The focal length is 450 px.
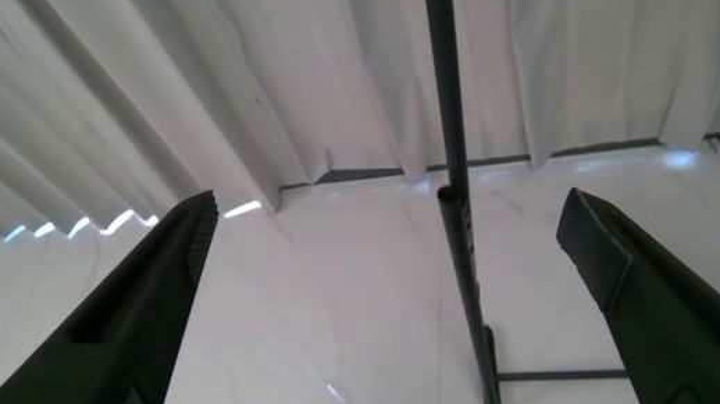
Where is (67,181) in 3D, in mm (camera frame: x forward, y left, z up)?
(1711, 1126, 80)

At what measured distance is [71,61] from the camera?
1267 millimetres

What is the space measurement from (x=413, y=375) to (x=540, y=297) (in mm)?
391

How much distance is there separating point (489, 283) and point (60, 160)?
1561 mm

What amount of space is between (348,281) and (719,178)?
1098mm

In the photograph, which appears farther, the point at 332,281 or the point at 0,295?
the point at 0,295

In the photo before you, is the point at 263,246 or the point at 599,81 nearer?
the point at 599,81

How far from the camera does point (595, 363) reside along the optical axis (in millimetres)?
1041

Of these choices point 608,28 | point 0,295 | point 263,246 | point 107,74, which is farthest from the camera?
point 0,295

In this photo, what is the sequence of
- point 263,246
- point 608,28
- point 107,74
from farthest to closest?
point 263,246 → point 107,74 → point 608,28

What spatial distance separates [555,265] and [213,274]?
106.9 cm

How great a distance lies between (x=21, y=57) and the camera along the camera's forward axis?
125.4cm

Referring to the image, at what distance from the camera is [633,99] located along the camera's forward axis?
1.338 meters

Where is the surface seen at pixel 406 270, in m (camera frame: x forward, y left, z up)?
(1.352, -0.140, -0.205)

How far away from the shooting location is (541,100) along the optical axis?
1337 millimetres

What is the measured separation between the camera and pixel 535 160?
144.3 centimetres

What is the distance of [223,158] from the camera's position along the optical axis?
152.9 centimetres

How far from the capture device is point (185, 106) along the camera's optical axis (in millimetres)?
1360

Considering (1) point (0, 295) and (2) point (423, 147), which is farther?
(1) point (0, 295)

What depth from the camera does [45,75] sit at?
1297mm

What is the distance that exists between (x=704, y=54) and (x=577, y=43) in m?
0.315

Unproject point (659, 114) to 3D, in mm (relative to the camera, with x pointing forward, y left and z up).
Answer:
(1343, -885, 258)

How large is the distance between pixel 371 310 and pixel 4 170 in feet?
4.930
